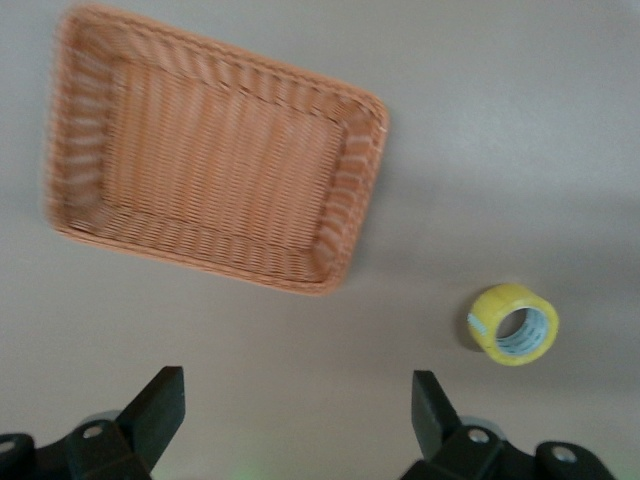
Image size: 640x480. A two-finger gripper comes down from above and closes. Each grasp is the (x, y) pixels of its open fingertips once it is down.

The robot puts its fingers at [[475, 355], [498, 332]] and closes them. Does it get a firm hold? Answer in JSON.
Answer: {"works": true}

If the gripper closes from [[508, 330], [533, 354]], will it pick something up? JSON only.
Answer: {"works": true}

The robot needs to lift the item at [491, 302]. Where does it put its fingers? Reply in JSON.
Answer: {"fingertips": [[521, 310], [542, 290]]}

